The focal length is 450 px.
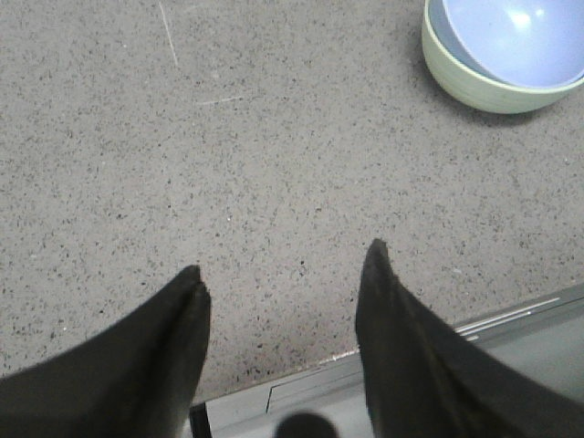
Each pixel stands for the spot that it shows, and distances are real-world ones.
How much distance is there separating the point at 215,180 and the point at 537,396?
0.278m

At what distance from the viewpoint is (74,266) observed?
0.290 meters

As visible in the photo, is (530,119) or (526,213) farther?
(530,119)

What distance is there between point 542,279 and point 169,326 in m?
0.292

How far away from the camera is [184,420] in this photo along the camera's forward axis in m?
0.099

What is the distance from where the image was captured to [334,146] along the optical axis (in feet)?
1.134

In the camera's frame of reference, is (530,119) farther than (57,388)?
Yes

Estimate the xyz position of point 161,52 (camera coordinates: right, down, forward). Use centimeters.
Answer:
(-11.0, -12.4, 37.9)

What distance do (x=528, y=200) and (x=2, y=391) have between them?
0.346 meters

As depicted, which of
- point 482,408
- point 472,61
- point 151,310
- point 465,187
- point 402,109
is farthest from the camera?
point 402,109

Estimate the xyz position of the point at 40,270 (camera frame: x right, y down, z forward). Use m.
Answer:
(-0.159, 0.044, 0.287)

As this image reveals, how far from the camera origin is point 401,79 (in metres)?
0.381

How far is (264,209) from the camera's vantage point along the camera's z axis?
0.317m

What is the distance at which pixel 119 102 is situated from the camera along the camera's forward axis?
1.157ft

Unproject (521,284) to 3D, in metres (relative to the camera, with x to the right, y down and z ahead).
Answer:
(0.152, 0.056, 0.302)

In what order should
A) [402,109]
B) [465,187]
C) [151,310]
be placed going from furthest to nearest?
[402,109]
[465,187]
[151,310]

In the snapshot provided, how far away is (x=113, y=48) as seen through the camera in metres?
0.378

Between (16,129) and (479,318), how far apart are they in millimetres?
350

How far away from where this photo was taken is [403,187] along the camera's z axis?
1.089 ft

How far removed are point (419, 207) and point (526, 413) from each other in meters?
0.271

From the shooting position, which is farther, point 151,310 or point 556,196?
point 556,196

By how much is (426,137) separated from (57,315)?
28.6 centimetres

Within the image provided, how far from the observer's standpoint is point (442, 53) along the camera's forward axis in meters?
0.324
